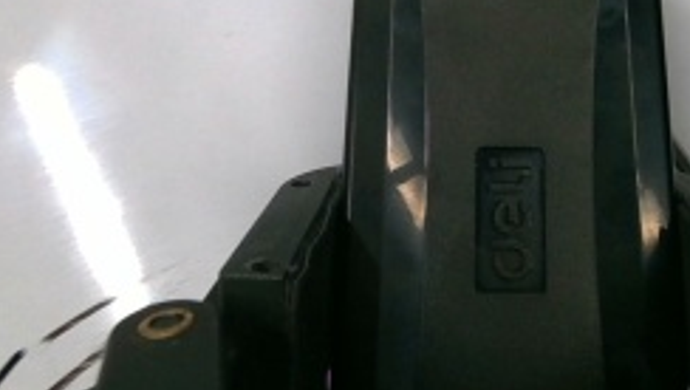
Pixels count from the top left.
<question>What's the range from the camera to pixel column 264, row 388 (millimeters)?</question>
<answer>Around 67 millimeters.</answer>
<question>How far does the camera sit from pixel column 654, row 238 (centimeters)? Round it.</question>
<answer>The camera is 7 centimeters from pixel column 654, row 238.</answer>
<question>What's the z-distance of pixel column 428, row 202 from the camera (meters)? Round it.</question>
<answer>0.08 meters from the camera.</answer>
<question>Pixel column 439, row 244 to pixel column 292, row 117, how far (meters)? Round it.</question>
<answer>I get 0.06 meters.</answer>
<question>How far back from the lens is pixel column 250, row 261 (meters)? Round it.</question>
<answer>Its depth is about 0.07 meters.</answer>
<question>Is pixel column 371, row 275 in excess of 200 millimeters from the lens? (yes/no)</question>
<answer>No</answer>
